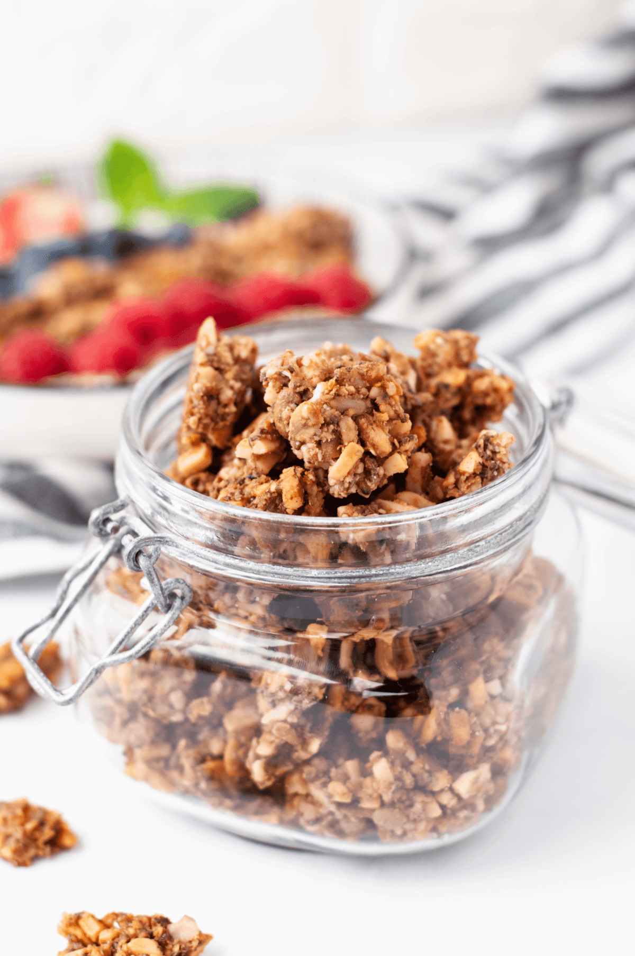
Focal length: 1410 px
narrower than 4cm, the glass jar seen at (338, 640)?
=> No.
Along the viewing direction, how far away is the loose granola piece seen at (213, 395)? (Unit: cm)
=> 27cm.
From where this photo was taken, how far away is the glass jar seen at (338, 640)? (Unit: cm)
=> 26cm.
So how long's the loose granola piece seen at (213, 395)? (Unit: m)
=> 0.03m.
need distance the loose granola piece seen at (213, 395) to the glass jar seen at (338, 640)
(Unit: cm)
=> 5cm.
